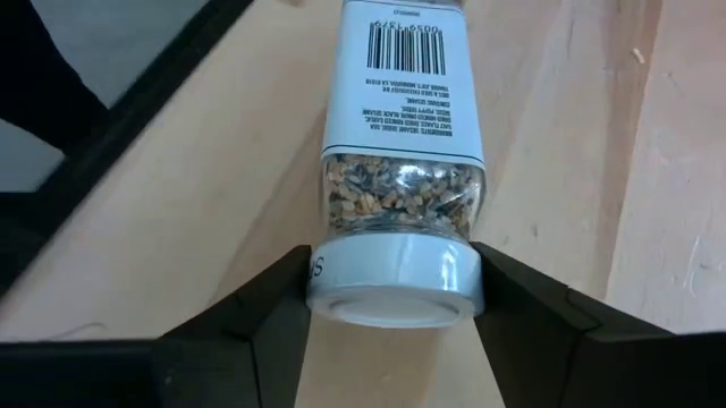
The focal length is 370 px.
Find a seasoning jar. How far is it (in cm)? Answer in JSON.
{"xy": [394, 262], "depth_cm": 7.7}
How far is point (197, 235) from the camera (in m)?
0.135
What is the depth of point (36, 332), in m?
0.121
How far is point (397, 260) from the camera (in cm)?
7.7
